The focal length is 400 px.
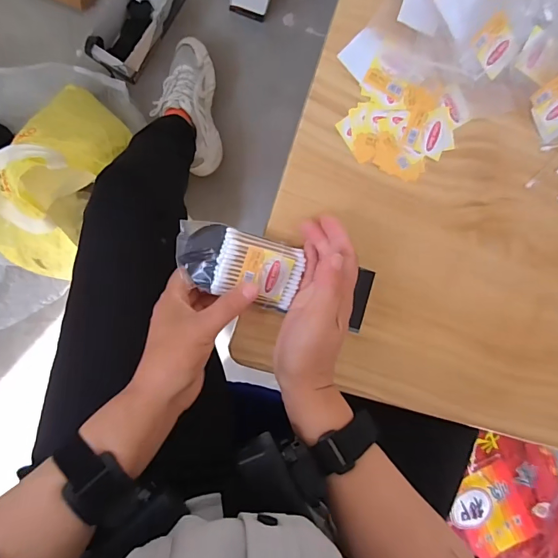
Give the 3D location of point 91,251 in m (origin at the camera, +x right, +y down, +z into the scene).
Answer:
(-0.210, -0.031, 0.426)

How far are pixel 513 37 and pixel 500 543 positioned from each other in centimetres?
121.3

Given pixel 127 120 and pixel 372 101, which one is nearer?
pixel 372 101

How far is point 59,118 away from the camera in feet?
1.954

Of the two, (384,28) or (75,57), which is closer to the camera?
(384,28)

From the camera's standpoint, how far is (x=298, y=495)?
27.9 centimetres

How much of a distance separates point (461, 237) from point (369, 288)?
10.4 centimetres

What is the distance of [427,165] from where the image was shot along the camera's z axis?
0.389 m

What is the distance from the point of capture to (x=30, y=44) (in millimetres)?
798

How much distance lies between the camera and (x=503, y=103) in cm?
39.4

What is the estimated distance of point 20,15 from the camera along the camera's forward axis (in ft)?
2.509

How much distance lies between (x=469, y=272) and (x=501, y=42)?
0.689ft

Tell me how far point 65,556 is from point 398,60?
46.0 centimetres

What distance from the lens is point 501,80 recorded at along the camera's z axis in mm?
386

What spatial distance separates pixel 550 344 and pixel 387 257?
201 mm

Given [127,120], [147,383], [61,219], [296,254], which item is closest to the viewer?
[147,383]

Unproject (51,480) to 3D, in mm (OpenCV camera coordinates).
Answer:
(-148, 130, 251)

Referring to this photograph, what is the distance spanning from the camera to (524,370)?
43.2 centimetres

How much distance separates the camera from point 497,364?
423mm

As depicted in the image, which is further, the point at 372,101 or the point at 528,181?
the point at 528,181

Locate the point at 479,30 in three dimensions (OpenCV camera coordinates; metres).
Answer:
(0.175, -0.221, 0.368)

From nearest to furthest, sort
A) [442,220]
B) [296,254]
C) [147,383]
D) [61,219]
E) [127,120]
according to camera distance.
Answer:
[147,383]
[296,254]
[442,220]
[61,219]
[127,120]

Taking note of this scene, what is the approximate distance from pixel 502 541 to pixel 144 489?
1186mm
